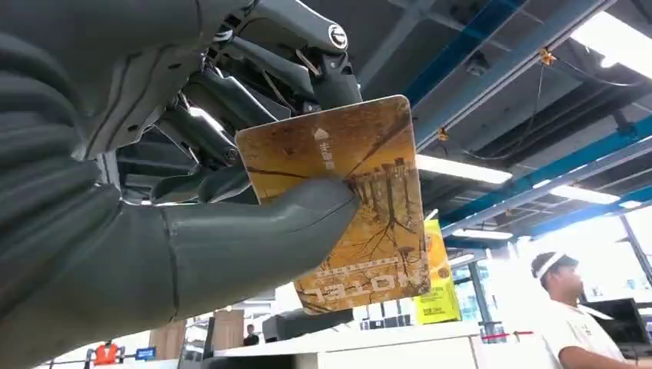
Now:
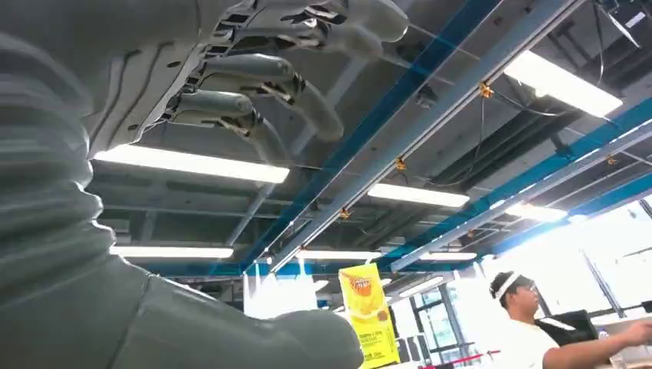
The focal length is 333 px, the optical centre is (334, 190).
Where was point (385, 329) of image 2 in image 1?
[446, 286]
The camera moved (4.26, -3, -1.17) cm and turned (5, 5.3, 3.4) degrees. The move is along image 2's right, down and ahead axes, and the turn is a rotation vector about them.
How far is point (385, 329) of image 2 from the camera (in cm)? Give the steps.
In image 1: (446, 286)
Lens distortion: small
Corrected for the turn = (446, 286) rotated by (-5, -5.3, -3.4) degrees = (422, 309)
Parallax in x = 422 − 385 = 37 px
Pixels from centre = 422 − 334 = 88 px
Depth = (focal length × move right − pixels from centre × move ahead) ÷ parallax = (333 × 4.26 − 88 × (-1.17)) ÷ 37 = (1418.58 − (-102.96)) ÷ 37 = 1521.54 ÷ 37 = 41.1 cm
